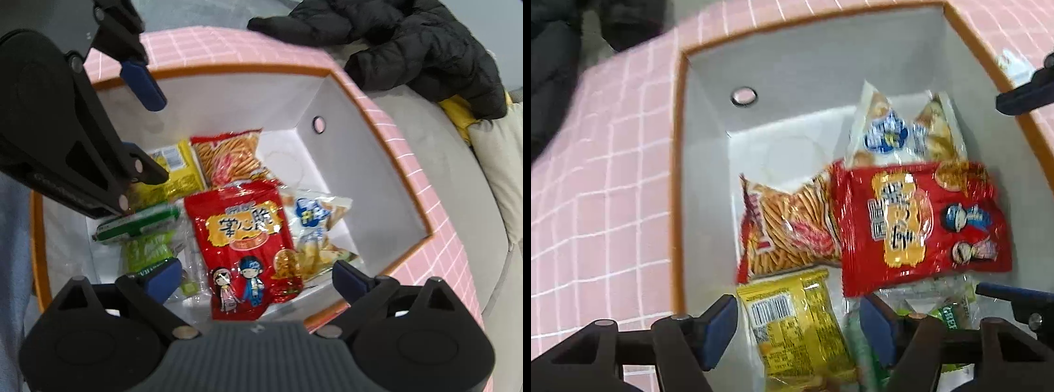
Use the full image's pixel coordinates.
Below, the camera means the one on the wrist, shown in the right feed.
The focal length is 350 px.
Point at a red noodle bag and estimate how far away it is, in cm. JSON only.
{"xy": [917, 228], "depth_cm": 22.0}
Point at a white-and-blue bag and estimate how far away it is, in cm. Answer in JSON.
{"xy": [904, 130], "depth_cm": 24.0}
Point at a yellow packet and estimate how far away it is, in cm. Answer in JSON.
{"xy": [796, 327], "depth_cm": 23.5}
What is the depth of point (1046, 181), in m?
0.163
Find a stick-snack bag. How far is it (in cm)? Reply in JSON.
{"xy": [787, 228], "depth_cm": 23.8}
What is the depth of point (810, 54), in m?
0.259
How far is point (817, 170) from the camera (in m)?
0.302
